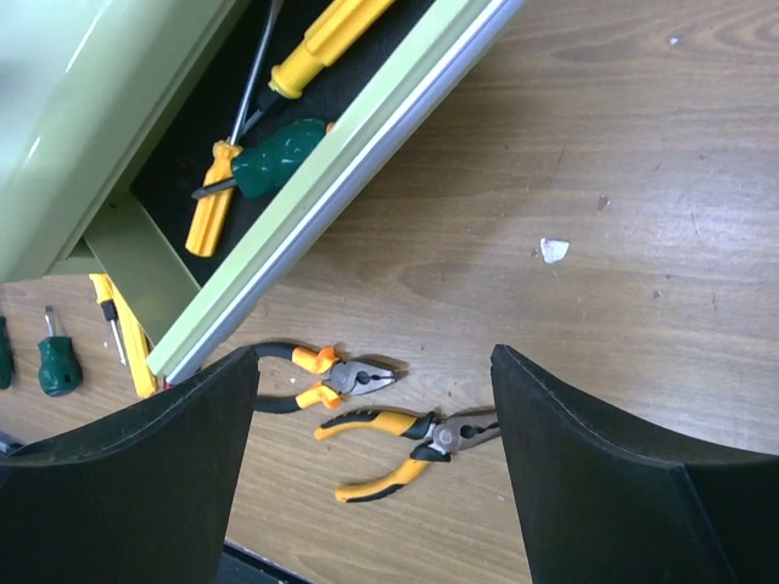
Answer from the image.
Along the approach vector, what's the offset from the TCP to the drawer near (x=393, y=88)? In centimetres, please. -> 9.3 cm
To get my fingers lined up with the drawer near (x=393, y=88), which way and how far do I move sideways? In centimetres, please. -> 0.7 cm to the right
